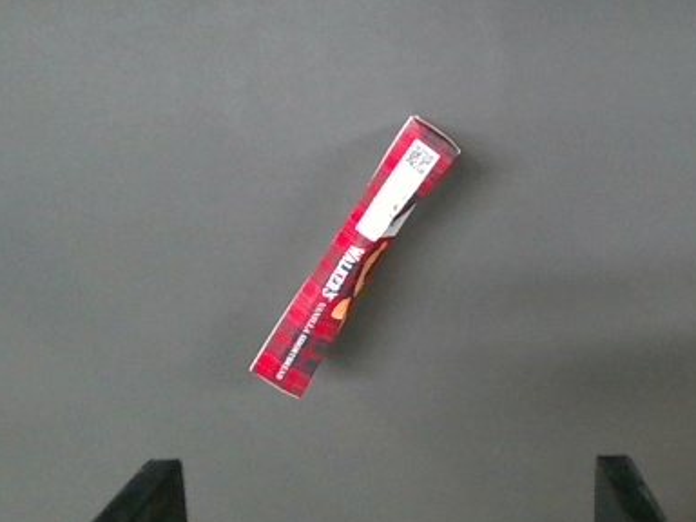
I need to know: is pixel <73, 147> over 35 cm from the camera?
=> Yes.
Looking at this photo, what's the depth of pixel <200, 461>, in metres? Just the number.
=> 0.636
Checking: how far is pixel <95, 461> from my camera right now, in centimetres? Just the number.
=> 63.3
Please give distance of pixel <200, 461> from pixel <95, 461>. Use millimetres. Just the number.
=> 86
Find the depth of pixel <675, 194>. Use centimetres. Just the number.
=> 53.1
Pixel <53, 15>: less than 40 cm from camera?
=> No.
